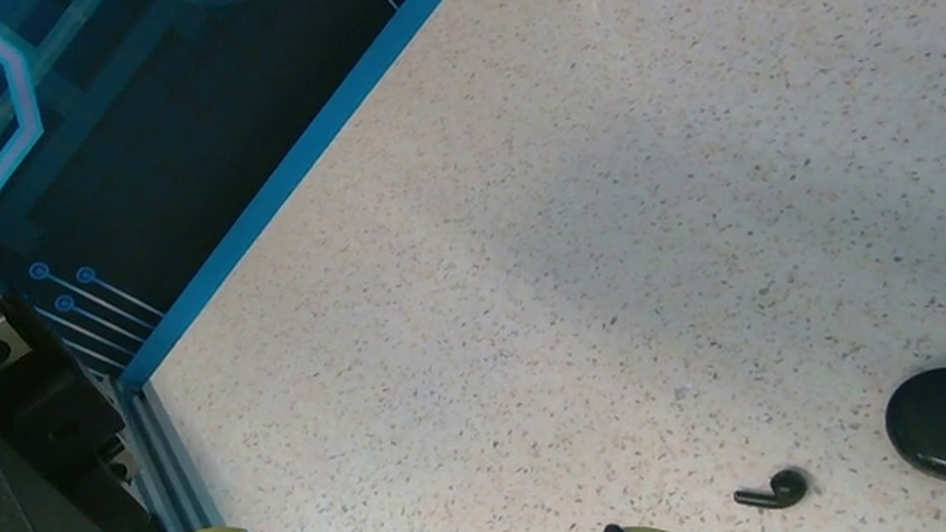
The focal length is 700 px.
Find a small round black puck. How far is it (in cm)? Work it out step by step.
Pixel: (938, 421)
Edges: (933, 370), (933, 474)
Span in the image = 474 - 370 = 104 px
Actual span ≈ 4.5 cm
Depth = focal length * actual span / span in the image = 700 * 4.5 / 104 = 30.3 cm
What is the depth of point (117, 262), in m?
0.718
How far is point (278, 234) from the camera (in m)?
0.691
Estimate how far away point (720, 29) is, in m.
0.477
